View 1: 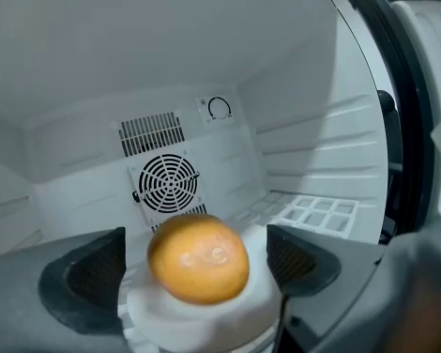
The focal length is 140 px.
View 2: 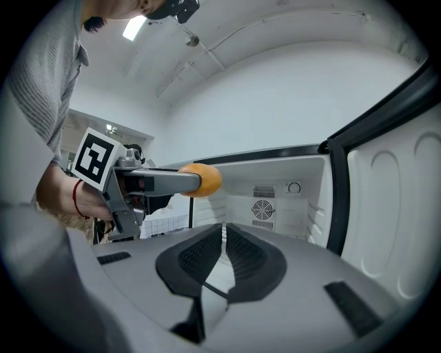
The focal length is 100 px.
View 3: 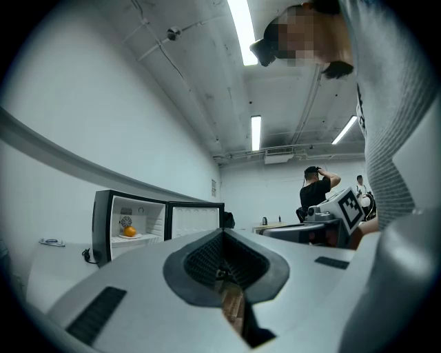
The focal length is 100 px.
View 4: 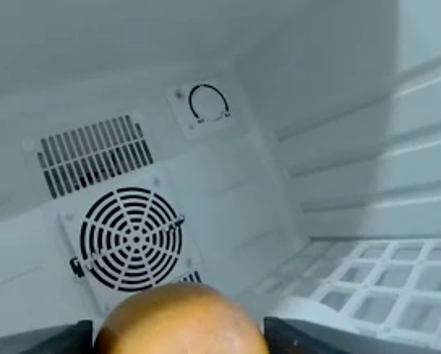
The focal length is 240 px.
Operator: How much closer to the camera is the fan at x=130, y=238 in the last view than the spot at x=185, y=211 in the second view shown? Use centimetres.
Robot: 115.7 cm
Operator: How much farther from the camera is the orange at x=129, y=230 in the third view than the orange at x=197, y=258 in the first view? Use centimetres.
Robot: 38.9 cm
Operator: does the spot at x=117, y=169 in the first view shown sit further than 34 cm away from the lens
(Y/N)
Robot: N
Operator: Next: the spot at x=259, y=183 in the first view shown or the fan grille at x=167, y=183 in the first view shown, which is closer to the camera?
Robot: the fan grille at x=167, y=183 in the first view shown
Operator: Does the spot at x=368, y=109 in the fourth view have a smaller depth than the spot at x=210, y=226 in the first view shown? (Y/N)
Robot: N
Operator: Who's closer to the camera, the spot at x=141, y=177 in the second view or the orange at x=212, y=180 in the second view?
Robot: the spot at x=141, y=177 in the second view
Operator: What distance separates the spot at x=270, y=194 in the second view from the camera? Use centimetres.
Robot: 40.5 cm
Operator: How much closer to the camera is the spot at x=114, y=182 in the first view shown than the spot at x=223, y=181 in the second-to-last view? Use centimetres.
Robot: 388.4 cm
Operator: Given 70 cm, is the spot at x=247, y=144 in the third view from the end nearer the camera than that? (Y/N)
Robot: N
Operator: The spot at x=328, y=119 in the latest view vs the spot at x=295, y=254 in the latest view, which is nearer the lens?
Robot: the spot at x=328, y=119 in the latest view
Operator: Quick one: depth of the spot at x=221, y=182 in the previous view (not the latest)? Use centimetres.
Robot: 404.4 cm
